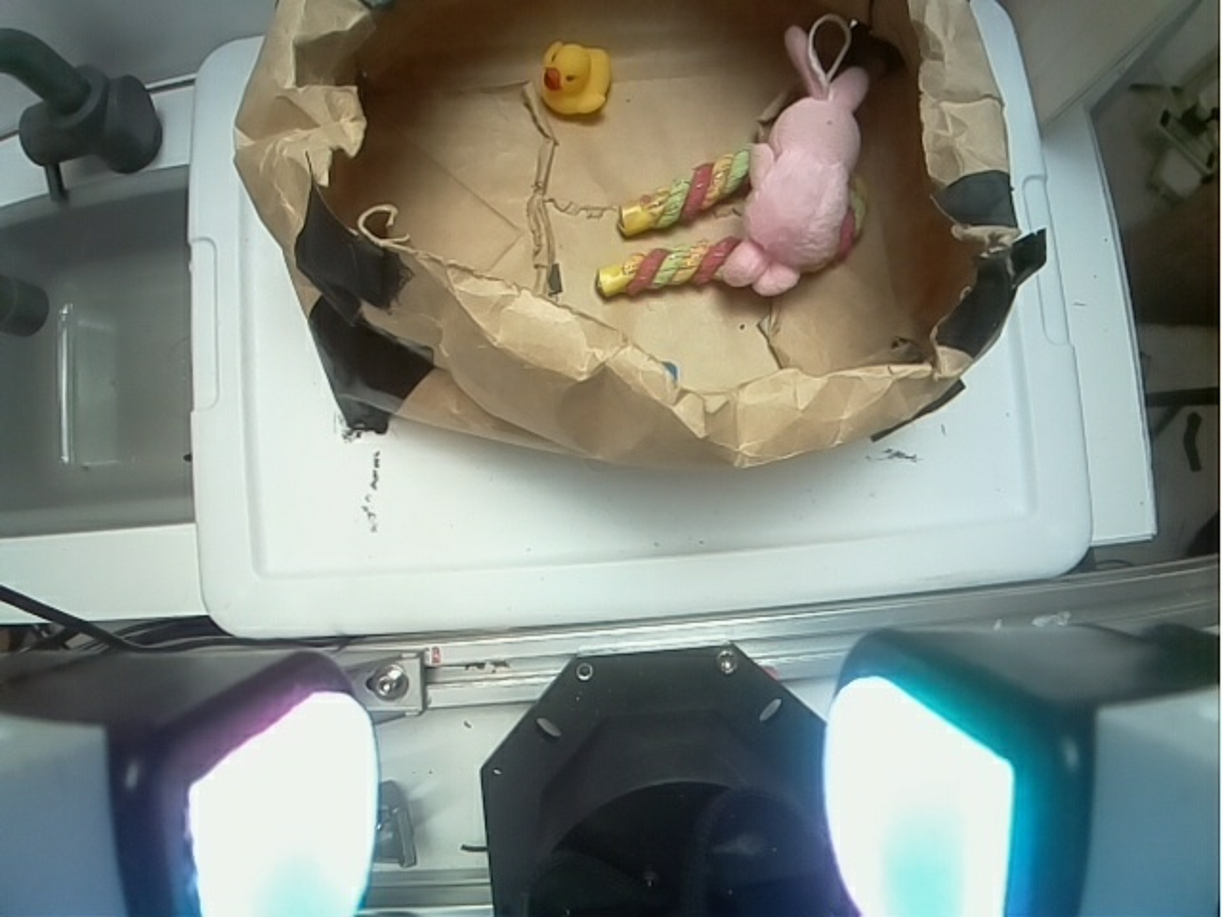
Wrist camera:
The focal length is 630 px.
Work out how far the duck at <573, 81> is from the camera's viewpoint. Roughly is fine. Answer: 291 mm.
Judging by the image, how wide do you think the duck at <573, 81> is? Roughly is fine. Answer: 32 mm.
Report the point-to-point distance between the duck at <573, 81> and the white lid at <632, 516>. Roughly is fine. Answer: 207 mm.
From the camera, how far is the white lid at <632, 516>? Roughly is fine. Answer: 288 mm.
